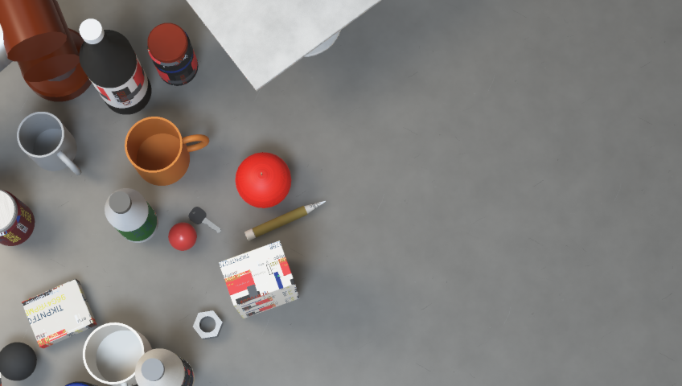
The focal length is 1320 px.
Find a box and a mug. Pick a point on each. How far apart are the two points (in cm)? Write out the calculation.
Box: pixel (59, 314), depth ≈ 196.0 cm
Mug: pixel (47, 142), depth ≈ 203.7 cm
Offset in the image plane ≈ 25.9 cm
Depth offset = 203.7 - 196.0 = 7.7 cm
Distance = sqrt(offset in the image plane^2 + depth offset^2) = sqrt(25.9^2 + 7.7^2) = 27.0 cm
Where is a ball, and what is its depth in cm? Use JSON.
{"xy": [17, 361], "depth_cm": 192.0}
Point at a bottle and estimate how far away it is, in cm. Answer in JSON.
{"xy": [163, 369], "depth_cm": 176.6}
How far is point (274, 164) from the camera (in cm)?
196.0
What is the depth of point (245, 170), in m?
1.959
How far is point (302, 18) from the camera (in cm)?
191.8
